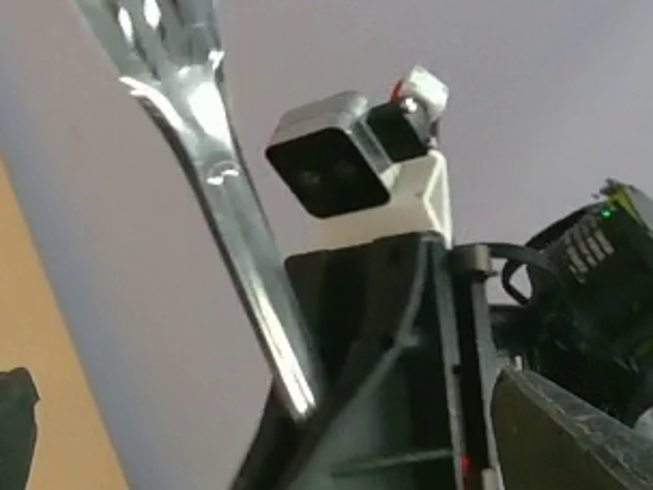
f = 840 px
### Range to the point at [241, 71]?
approx. 85.8 cm

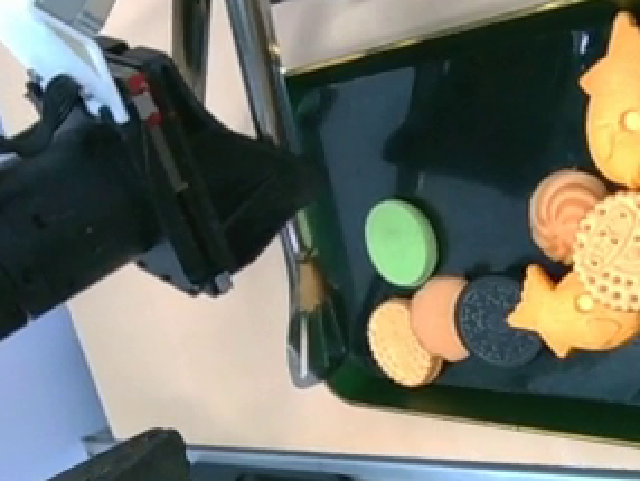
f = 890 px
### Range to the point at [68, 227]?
approx. 34.1 cm

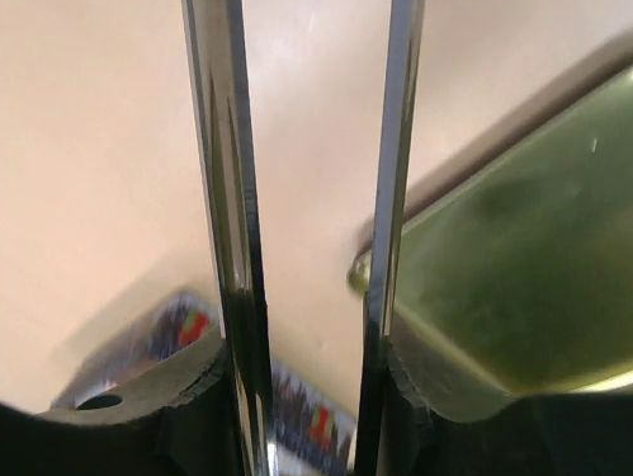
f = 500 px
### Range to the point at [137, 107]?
approx. 25.2 cm

